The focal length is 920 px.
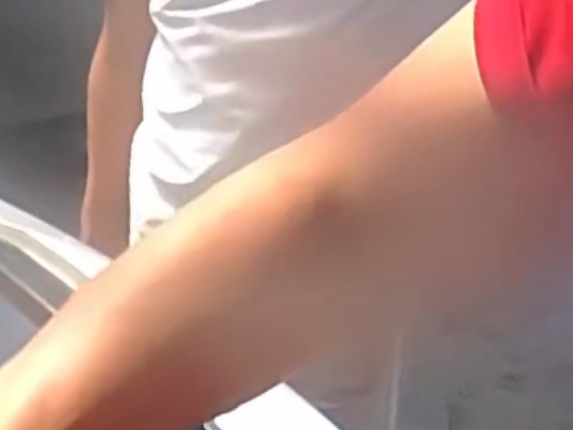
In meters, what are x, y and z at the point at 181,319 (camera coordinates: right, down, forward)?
(-0.043, 0.043, 0.378)

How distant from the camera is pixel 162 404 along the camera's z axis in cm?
38.9

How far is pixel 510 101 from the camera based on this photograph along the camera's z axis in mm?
323

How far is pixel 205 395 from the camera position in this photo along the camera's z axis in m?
0.40

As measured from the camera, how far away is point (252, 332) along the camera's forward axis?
396 millimetres

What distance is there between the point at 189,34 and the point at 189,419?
54.1 cm

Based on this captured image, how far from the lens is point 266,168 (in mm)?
425

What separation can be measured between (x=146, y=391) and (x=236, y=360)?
1.67 inches

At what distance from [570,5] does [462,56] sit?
0.09 m

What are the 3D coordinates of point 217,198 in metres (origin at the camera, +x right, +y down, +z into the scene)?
(-0.031, -0.007, 0.417)

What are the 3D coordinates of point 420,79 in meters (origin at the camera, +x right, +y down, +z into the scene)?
(0.056, -0.057, 0.404)

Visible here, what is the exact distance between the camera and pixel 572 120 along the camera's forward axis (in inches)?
12.40

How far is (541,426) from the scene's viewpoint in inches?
83.39

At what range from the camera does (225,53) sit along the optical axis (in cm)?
86.4

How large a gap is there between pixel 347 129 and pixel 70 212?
222.6 centimetres

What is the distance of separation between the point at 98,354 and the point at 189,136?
559mm

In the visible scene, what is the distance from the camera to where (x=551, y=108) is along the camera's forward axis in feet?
1.04
